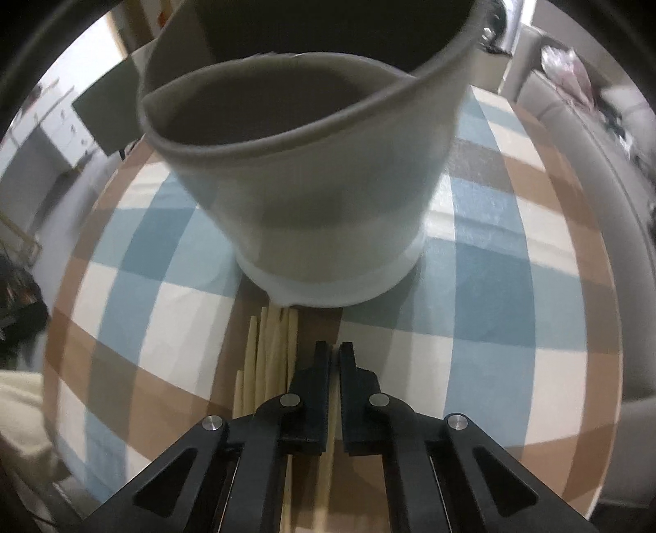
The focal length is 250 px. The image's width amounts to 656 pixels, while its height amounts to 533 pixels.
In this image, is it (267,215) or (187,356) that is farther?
(187,356)

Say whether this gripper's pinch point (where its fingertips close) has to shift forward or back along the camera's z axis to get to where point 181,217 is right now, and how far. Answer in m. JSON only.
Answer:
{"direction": "forward", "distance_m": 0.042}

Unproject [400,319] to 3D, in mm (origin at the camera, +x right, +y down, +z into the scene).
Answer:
(37, 19, 136)

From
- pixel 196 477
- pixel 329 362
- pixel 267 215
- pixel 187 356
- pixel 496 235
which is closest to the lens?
pixel 196 477

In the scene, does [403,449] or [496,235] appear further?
[496,235]

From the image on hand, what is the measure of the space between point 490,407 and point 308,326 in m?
0.12

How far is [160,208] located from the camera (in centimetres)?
17.9

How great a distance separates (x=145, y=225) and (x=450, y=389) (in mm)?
261

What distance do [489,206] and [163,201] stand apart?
0.905ft

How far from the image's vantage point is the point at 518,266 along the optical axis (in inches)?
5.68

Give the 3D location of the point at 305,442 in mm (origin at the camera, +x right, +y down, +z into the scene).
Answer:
(-9, 48, 66)

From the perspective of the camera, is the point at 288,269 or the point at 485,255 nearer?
the point at 288,269

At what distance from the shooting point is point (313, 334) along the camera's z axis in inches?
5.31

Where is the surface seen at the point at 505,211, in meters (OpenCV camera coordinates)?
(0.136, -0.059, 0.162)

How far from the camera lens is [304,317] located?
0.14 meters

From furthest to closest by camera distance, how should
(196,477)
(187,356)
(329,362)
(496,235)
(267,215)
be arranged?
(496,235)
(187,356)
(329,362)
(267,215)
(196,477)

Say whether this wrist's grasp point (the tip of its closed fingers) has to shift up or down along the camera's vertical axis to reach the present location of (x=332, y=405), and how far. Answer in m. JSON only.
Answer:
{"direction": "down", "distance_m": 0.024}

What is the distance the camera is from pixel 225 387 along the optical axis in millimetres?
125

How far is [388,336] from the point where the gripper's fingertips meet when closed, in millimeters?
30

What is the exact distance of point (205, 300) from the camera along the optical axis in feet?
0.48

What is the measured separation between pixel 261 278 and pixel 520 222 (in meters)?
0.20

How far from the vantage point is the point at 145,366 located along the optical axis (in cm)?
12.9

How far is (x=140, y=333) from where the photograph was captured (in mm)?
138

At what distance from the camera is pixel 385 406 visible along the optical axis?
75 mm

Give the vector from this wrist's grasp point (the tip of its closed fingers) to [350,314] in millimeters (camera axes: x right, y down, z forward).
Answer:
(8, -20, 9)

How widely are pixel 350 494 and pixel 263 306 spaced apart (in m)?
0.12
